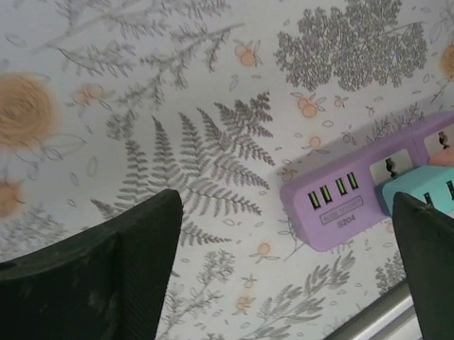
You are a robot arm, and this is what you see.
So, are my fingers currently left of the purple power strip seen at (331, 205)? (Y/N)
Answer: Y
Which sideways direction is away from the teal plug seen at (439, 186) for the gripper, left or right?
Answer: left
